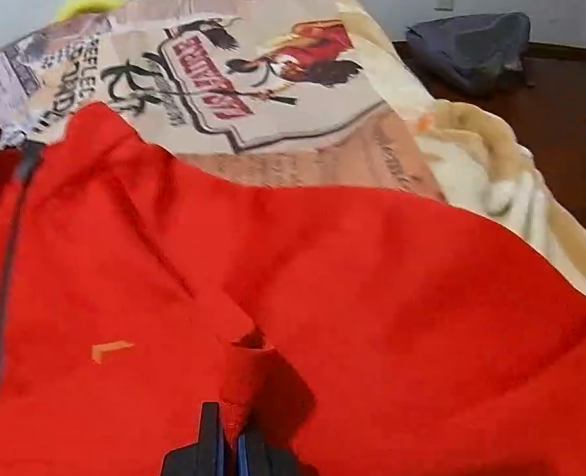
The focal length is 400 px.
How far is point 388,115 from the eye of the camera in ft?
0.963

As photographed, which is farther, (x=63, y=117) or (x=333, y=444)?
(x=63, y=117)

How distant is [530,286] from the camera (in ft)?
0.483

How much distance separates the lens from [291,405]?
132 mm

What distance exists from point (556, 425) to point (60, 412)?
19.1cm

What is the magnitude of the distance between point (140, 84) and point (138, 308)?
364 mm

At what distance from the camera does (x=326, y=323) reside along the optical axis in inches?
6.34

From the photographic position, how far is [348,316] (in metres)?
0.160

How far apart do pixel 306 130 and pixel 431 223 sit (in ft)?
0.650

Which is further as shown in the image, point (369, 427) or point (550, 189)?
point (550, 189)

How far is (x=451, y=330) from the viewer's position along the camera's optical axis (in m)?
0.143

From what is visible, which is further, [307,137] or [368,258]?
[307,137]

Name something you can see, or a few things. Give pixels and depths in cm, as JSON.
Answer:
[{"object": "red jacket", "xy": [168, 290], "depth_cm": 21.4}, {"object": "printed bedspread", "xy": [300, 99], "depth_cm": 39.0}]

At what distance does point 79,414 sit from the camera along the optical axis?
0.437 ft

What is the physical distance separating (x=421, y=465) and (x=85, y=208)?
0.835 feet

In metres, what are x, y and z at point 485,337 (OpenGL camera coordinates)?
(0.074, -0.034, -0.137)

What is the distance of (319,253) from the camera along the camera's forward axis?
192 mm

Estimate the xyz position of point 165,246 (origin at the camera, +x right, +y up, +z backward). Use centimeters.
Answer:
(-7.8, -0.4, -24.2)
